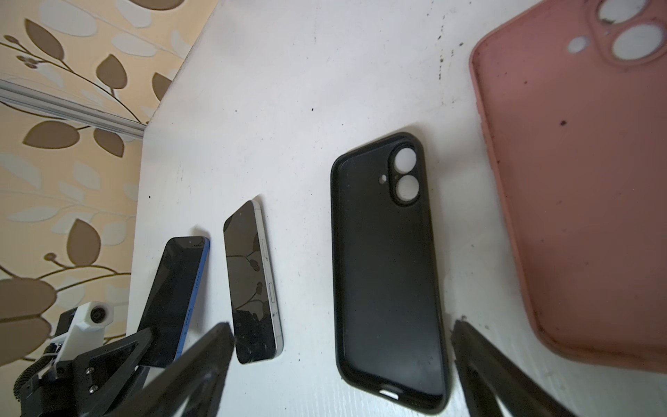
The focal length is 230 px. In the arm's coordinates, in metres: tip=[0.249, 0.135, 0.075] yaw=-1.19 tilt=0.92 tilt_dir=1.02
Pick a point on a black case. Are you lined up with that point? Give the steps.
Black case: pixel (390, 335)
Spot straight below the gripper: (403, 310)
Offset right in the image ≈ -0.010 m
Offset up in the image ≈ -0.014 m
Image right, in the arm's axes = (cos(yaw), sin(yaw)) = (cos(-1.19), sin(-1.19)) = (0.372, -0.928)
Image up, in the arm's axes = (-sin(yaw), cos(yaw)) = (0.928, 0.372)
Move = offset right × image right + offset up × image up = -0.010 × (0.372, -0.928) + (-0.014) × (0.928, 0.372) = (-0.017, 0.004) m
Target = tip + move = (0.249, 0.135) + (-0.017, 0.004) = (0.232, 0.139) m
Distance to move = √((-0.017)² + 0.004²) = 0.017 m
Lined up (within 0.02 m)? 0.017 < 0.02, so yes
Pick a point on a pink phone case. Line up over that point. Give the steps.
Pink phone case: pixel (573, 112)
Spot straight below the gripper: (403, 310)
Offset right in the image ≈ 0.090 m
Offset up in the image ≈ 0.089 m
Image right, in the arm's axes = (cos(yaw), sin(yaw)) = (cos(-1.19), sin(-1.19)) = (0.372, -0.928)
Image up, in the arm's axes = (-sin(yaw), cos(yaw)) = (0.928, 0.372)
Move = offset right × image right + offset up × image up = 0.090 × (0.372, -0.928) + 0.089 × (0.928, 0.372) = (0.116, -0.050) m
Target = tip + move = (0.249, 0.135) + (0.116, -0.050) = (0.365, 0.085) m
Distance to move = √(0.116² + (-0.050)²) = 0.126 m
Already lined up (within 0.02 m)? 0.126 ≥ 0.02, so no
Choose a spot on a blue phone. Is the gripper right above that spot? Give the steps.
Blue phone: pixel (170, 304)
Spot straight below the gripper: (403, 310)
Offset right in the image ≈ -0.308 m
Offset up in the image ≈ -0.024 m (as if seen from straight overhead; perspective puts the point's pixel above the landing spot)
Image right, in the arm's axes = (cos(yaw), sin(yaw)) = (cos(-1.19), sin(-1.19)) = (0.372, -0.928)
Image up, in the arm's axes = (-sin(yaw), cos(yaw)) = (0.928, 0.372)
Move = offset right × image right + offset up × image up = -0.308 × (0.372, -0.928) + (-0.024) × (0.928, 0.372) = (-0.137, 0.277) m
Target = tip + move = (0.249, 0.135) + (-0.137, 0.277) = (0.112, 0.412) m
Distance to move = √((-0.137)² + 0.277²) = 0.309 m
Lined up (within 0.02 m)? 0.309 ≥ 0.02, so no
